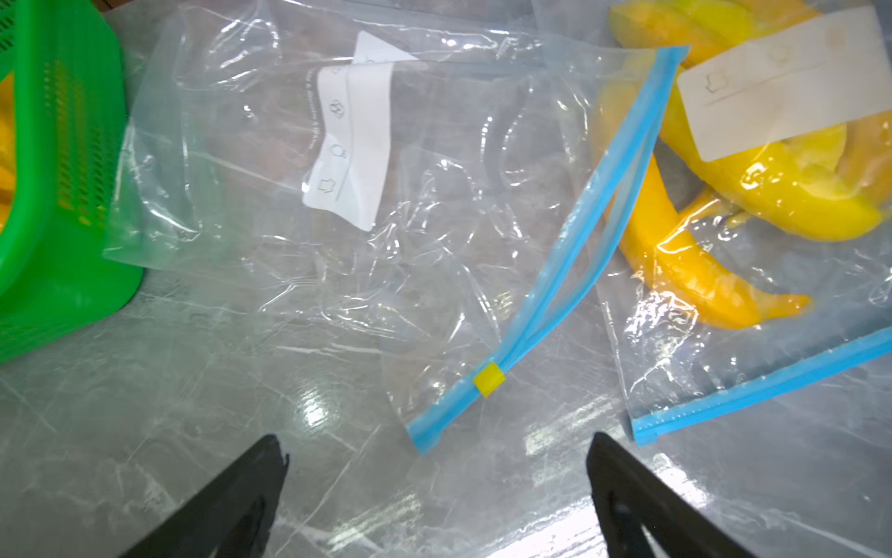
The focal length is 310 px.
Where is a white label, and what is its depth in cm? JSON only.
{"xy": [803, 80], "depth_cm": 15.9}
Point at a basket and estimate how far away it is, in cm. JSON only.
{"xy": [69, 130], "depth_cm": 21.1}
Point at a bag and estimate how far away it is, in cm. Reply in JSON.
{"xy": [360, 165], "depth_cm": 21.9}
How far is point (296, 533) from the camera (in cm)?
18.9
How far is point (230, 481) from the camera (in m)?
0.07
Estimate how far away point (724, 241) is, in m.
0.21
